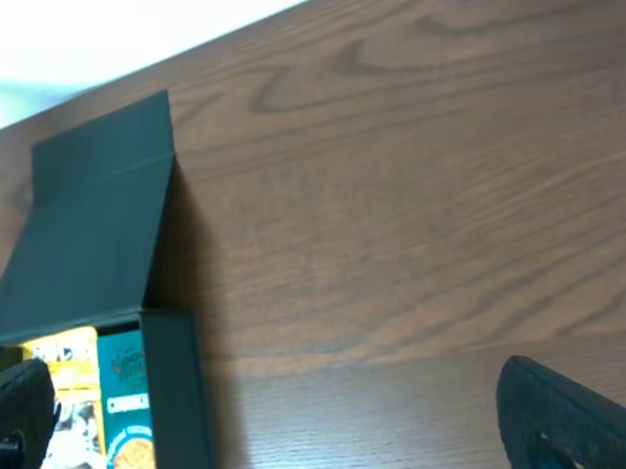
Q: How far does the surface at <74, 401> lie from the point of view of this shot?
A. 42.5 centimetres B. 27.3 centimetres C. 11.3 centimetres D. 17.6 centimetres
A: A. 42.5 centimetres
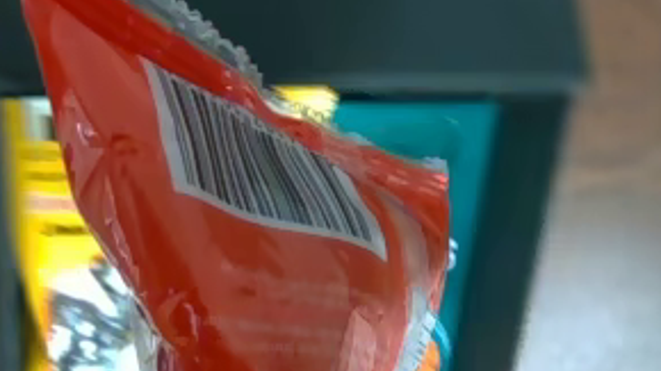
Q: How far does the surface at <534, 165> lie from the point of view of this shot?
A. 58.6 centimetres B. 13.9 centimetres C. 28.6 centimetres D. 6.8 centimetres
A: C. 28.6 centimetres
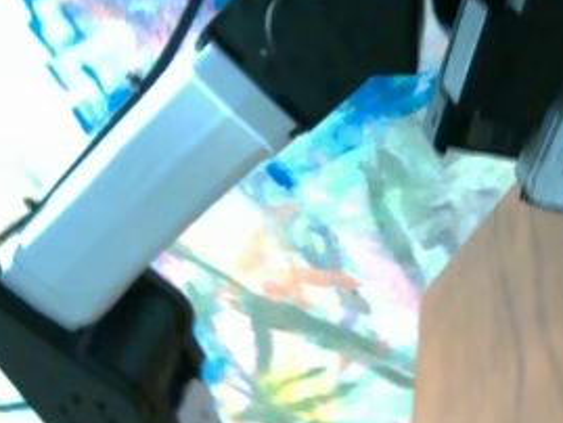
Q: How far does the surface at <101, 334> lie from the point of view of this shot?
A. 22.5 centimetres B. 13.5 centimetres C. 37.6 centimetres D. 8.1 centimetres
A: C. 37.6 centimetres
